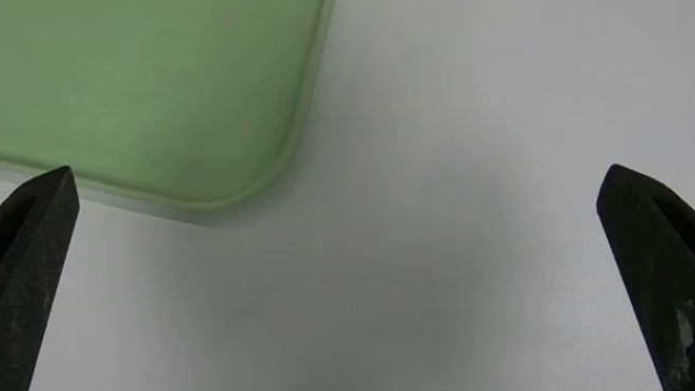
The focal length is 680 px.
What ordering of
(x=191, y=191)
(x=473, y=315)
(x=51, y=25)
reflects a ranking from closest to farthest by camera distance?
1. (x=473, y=315)
2. (x=191, y=191)
3. (x=51, y=25)

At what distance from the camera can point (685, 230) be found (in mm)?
104

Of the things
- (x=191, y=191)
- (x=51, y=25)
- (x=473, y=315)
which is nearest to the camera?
(x=473, y=315)

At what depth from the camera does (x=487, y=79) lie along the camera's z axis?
0.246 meters

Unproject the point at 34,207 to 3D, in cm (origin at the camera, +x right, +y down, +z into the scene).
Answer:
(-5.0, 0.2, 10.3)

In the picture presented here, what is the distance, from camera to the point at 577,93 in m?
0.241

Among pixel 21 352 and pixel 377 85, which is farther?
pixel 377 85

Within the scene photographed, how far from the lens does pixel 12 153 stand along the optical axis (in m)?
0.261

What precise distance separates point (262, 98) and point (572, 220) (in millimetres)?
116

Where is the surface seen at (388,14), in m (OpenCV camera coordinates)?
(0.014, -0.067, 0.257)

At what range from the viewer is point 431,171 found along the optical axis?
9.47 inches

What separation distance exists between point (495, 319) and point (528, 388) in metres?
0.024

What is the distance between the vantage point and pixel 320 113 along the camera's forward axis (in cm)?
25.1

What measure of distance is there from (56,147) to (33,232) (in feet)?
0.585

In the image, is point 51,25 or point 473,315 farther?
point 51,25

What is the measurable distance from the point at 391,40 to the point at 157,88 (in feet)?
0.298

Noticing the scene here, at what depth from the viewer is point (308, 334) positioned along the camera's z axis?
232mm

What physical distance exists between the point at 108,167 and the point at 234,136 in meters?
0.051

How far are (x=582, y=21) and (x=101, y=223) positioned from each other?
0.189 meters

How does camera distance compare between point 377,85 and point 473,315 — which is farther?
point 377,85

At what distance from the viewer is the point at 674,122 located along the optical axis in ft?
0.771

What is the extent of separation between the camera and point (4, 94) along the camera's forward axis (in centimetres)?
26.8

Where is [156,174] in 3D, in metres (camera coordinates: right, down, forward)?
(-0.072, -0.008, 0.251)
